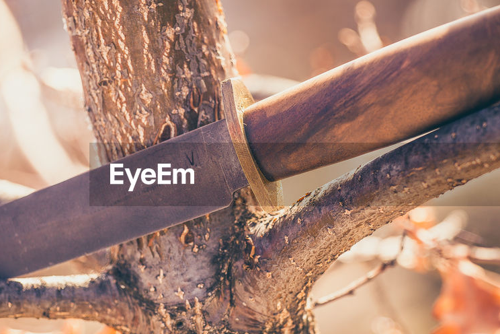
Q1. How far off is the knife from whoever took this picture? (Unit: cm) Answer in JSON.
A1. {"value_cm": 18.1}

Q2. Roughly how far is the wooden knife handle at (421, 83) from the knife at (267, 139) in the actual scene? (Unit: cm) Answer in JSON.
A2. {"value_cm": 5.2}

Q3. What distance is there between the sharp blade edge at (79, 214) and the knife guard at (242, 149)? (Unit: cm) Answer in JSON.
A3. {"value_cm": 7.3}

Q4. What is the maximum extent of the knife guard? (Unit: cm) Answer in JSON.
A4. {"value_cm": 4.8}

Q5. Camera-to-sharp blade edge range? (Unit: cm) Answer in JSON.
A5. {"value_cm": 20.6}

Q6. Camera distance of the wooden knife handle? (Unit: cm) Answer in JSON.
A6. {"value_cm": 16.3}

